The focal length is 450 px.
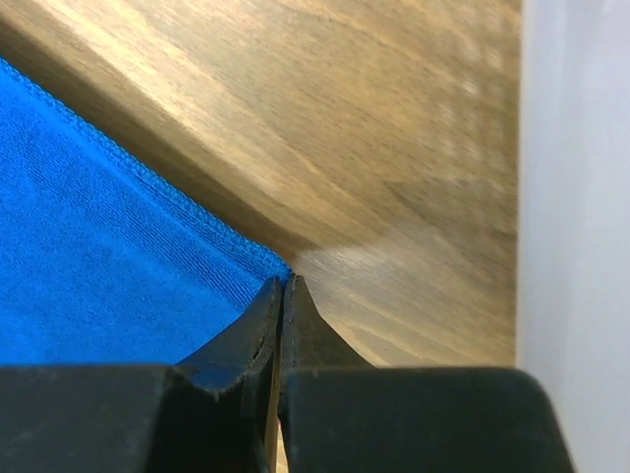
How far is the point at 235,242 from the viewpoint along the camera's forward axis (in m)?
0.153

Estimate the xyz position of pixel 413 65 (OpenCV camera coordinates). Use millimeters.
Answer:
(30, -51, 133)

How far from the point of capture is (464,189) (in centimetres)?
14.9

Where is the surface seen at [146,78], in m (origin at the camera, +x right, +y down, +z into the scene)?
(-0.055, -0.052, 0.142)

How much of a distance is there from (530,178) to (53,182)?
0.162m

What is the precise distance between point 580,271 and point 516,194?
1.42 inches

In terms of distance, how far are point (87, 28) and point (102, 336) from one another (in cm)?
11.7

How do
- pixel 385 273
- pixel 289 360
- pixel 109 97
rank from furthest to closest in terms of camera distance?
pixel 385 273 > pixel 109 97 > pixel 289 360

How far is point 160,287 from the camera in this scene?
0.165m

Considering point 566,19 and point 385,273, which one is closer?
point 566,19

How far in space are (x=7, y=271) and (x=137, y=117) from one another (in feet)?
0.281

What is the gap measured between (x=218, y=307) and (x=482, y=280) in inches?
3.85

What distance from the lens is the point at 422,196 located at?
0.152 meters

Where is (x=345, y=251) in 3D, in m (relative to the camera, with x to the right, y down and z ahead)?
(0.011, 0.005, 0.165)

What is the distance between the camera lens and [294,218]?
0.161 m

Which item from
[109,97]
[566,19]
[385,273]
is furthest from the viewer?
[385,273]

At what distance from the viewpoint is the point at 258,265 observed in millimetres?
154

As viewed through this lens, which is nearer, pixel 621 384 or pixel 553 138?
pixel 553 138

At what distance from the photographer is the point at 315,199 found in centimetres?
15.6

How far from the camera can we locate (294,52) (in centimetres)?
13.5

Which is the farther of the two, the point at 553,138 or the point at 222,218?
the point at 222,218

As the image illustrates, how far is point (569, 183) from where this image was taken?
0.469 ft
